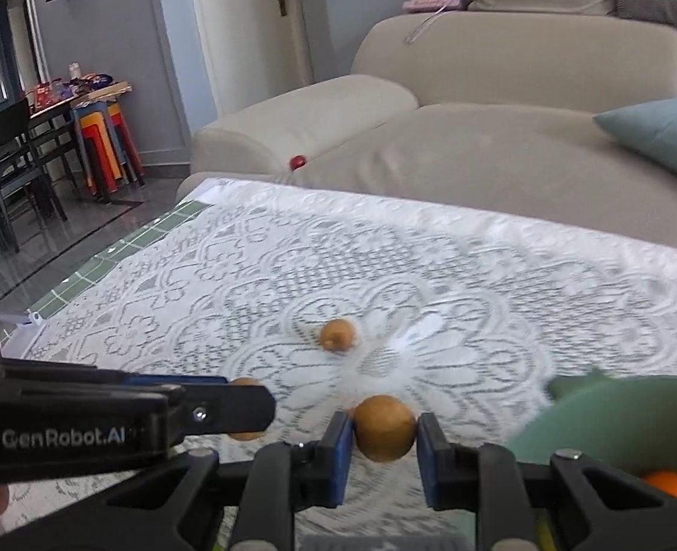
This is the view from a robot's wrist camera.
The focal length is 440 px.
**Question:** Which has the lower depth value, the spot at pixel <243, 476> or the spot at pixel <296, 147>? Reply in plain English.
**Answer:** Between the spot at pixel <243, 476> and the spot at pixel <296, 147>, the lens is nearest to the spot at pixel <243, 476>.

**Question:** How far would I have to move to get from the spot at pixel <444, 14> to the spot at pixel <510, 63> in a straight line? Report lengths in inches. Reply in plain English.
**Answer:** The real-world distance between the spot at pixel <444, 14> and the spot at pixel <510, 63> is approximately 11.0 inches.

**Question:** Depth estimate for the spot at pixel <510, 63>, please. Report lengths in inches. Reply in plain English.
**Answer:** The spot at pixel <510, 63> lies at roughly 41.5 inches from the camera.

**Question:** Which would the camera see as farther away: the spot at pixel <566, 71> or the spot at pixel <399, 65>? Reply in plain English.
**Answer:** Of the spot at pixel <566, 71> and the spot at pixel <399, 65>, the one with the larger depth is the spot at pixel <399, 65>.

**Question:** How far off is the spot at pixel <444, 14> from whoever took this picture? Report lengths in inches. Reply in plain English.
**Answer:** In camera coordinates, the spot at pixel <444, 14> has a depth of 45.5 inches.

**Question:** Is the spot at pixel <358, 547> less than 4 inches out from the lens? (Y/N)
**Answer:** Y

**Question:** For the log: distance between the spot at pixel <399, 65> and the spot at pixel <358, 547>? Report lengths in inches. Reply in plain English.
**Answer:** The estimated distance from the spot at pixel <358, 547> to the spot at pixel <399, 65> is 54.6 inches.

